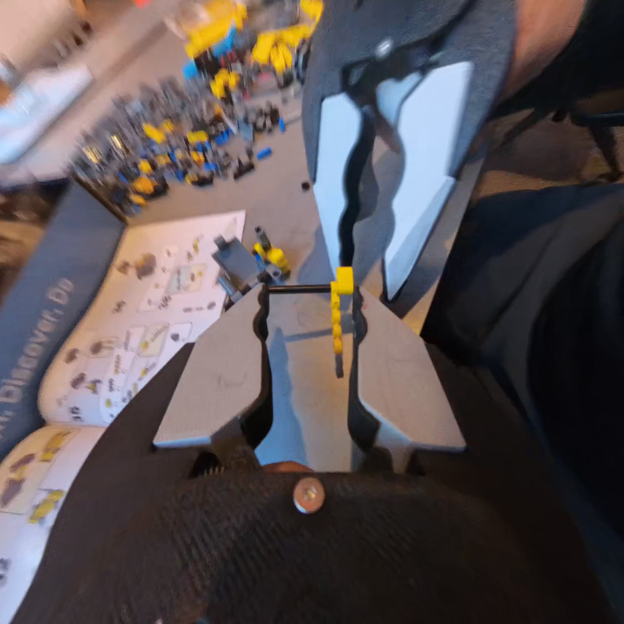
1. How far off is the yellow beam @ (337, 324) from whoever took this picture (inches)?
About 5.6 inches.
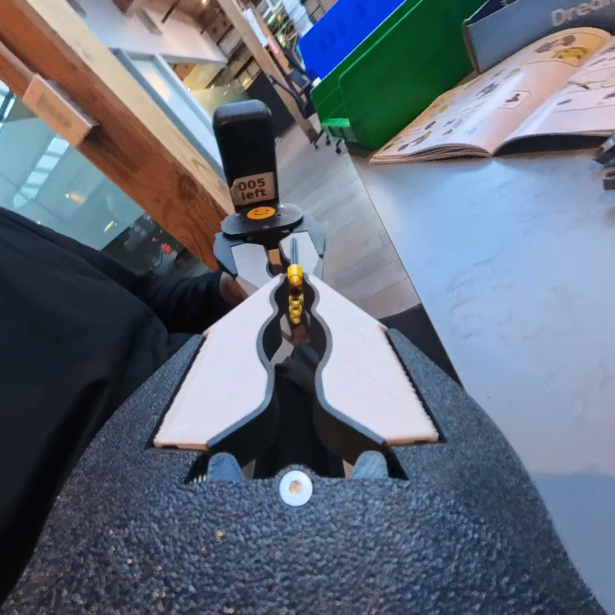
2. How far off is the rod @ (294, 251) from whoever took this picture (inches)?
About 8.4 inches.
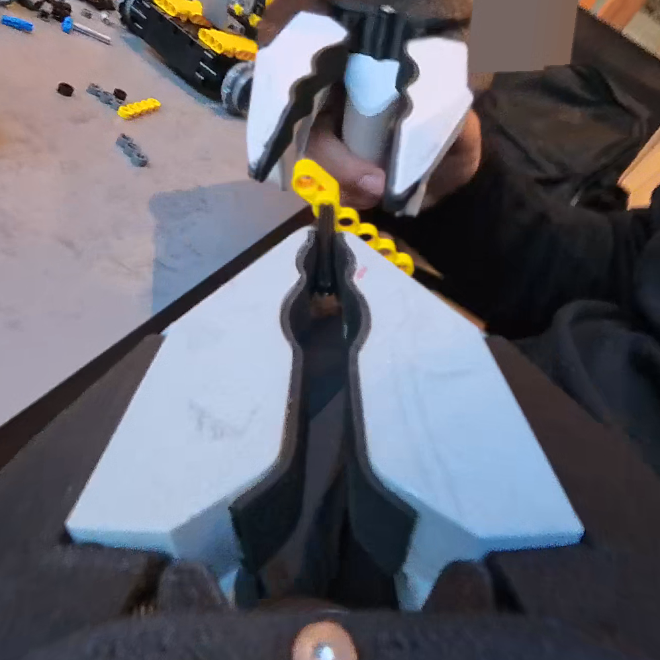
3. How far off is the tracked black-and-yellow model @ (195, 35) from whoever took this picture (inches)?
About 14.1 inches.
